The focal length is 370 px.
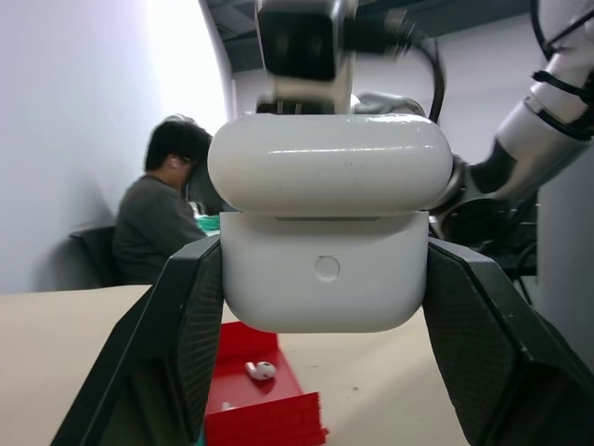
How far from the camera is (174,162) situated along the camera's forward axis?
108.5 centimetres

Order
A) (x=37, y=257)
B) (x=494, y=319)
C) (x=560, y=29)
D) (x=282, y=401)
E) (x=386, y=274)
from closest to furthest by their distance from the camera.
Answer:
(x=494, y=319)
(x=386, y=274)
(x=282, y=401)
(x=560, y=29)
(x=37, y=257)

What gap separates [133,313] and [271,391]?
0.853ft

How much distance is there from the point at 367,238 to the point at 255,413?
0.150 metres

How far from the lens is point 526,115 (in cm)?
33.3

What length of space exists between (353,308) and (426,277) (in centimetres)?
2.1

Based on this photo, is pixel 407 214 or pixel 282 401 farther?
pixel 282 401

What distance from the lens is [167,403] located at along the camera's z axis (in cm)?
6.2

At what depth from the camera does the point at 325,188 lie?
77 mm

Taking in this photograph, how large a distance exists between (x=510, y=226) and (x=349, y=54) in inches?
11.25

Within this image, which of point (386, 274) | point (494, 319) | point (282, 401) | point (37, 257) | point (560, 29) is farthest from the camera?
point (37, 257)

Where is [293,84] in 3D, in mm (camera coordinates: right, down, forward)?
(-2, -77, 200)

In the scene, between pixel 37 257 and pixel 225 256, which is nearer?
pixel 225 256

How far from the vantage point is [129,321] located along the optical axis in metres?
0.065

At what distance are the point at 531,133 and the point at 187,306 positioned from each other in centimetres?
36.4

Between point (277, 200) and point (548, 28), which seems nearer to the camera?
point (277, 200)

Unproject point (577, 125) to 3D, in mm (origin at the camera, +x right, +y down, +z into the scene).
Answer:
(239, -84, 308)

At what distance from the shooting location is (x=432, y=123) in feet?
0.274

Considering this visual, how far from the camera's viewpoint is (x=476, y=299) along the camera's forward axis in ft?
0.221

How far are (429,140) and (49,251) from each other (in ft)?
3.393

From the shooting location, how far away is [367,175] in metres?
0.075

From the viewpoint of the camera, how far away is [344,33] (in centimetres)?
18.9

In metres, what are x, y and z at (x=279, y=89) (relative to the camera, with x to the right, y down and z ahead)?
(-0.010, -0.076, 0.206)
